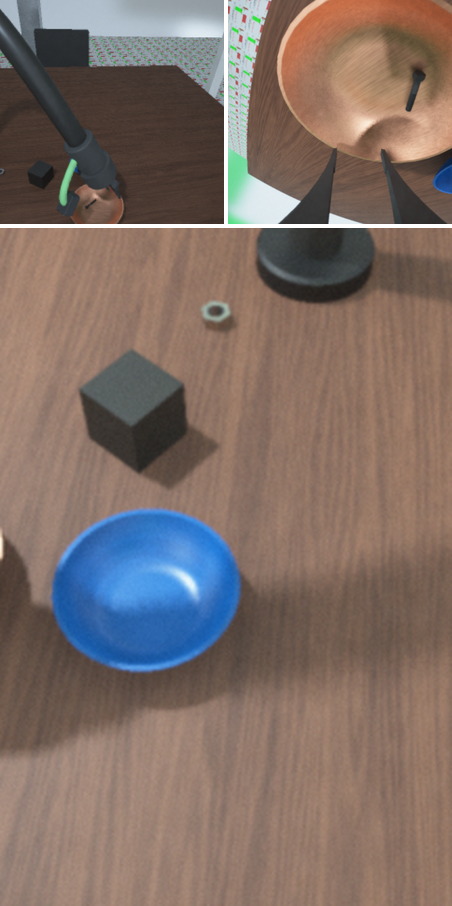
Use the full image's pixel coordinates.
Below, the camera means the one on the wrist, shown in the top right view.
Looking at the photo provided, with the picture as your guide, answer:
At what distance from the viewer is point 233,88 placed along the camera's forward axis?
5.392 ft

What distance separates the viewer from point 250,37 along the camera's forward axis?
3.584 ft

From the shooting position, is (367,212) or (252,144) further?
(367,212)

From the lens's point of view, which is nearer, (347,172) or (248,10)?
(347,172)

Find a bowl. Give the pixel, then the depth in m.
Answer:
[372, 69], 0.109 m

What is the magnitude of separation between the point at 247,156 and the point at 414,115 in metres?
0.415

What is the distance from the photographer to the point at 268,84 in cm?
15.7

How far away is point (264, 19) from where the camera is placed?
95.7 centimetres

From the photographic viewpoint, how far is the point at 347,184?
0.294 m

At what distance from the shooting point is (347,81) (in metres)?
0.123

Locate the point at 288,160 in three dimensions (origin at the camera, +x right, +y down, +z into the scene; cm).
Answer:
(-9.6, 8.9, 29.0)

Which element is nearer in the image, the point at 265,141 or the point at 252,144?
the point at 265,141

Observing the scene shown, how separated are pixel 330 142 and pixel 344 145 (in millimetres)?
13

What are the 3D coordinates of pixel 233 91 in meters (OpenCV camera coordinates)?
(-1.274, -0.241, 1.693)

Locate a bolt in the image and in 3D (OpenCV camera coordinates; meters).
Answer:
(417,79), at (0.049, -0.021, 0.095)

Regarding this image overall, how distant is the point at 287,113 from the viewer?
18.2 centimetres

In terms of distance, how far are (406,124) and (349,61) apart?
0.069 metres

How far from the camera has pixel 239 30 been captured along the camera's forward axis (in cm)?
106.0

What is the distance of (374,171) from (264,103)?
0.173 m
